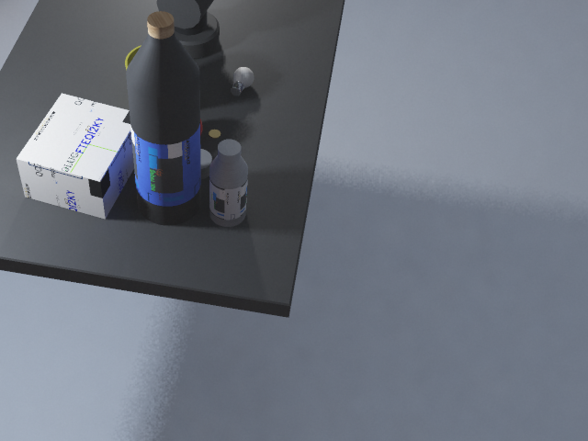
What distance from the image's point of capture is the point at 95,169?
1172 mm

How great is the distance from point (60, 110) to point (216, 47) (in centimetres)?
32.6

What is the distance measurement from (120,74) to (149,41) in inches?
15.86

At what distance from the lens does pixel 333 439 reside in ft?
6.10

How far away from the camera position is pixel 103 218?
1217 millimetres

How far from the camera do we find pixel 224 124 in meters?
1.35

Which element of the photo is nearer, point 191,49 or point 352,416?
point 191,49

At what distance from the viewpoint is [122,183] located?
4.098 feet

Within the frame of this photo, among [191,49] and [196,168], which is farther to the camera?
[191,49]

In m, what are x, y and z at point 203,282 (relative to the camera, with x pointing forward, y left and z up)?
(1.162, 0.117, -0.080)

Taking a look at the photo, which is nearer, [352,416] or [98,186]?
[98,186]

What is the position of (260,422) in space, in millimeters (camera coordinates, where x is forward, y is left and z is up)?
(1871, 70, -420)

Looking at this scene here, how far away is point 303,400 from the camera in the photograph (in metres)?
1.91

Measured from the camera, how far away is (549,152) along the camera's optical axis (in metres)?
2.46

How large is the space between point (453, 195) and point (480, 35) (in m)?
0.69

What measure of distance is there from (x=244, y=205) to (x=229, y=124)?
0.19m

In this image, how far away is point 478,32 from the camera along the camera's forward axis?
9.122ft

